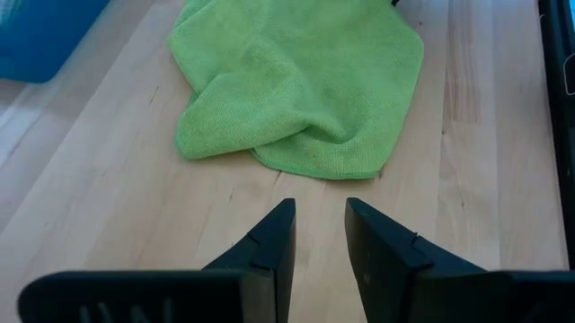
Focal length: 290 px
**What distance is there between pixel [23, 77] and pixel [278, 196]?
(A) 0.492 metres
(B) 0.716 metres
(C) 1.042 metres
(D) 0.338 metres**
(D)

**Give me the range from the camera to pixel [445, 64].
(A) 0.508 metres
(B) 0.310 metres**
(B)

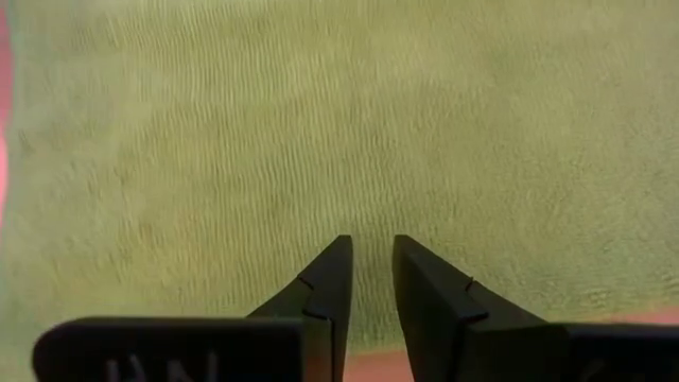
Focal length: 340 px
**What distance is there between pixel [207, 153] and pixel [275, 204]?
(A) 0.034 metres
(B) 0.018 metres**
(A)

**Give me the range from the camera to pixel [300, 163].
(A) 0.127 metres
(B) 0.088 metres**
(A)

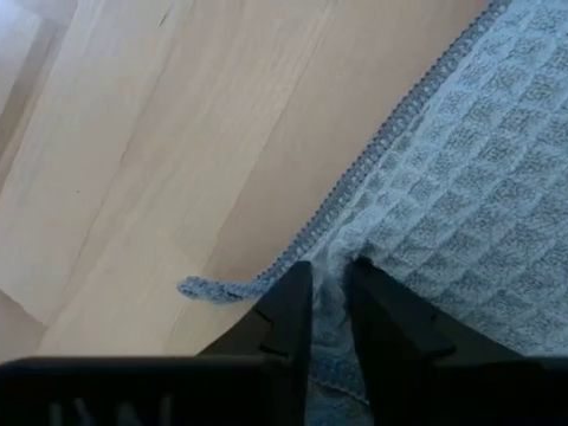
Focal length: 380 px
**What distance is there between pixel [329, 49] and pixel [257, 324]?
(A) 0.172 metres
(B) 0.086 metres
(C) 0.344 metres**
(B)

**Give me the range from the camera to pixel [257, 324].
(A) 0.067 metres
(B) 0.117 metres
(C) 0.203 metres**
(A)

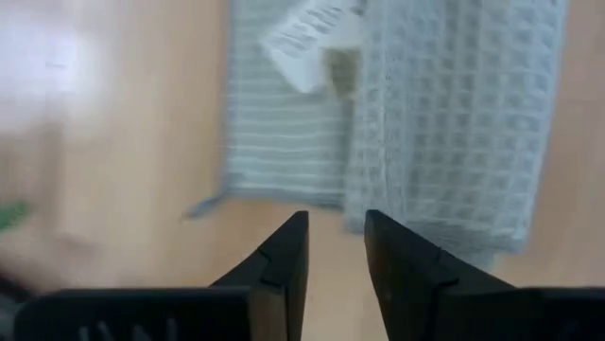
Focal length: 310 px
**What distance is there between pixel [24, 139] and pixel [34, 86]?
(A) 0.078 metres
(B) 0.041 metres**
(B)

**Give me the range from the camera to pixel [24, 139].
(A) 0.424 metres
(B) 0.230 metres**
(B)

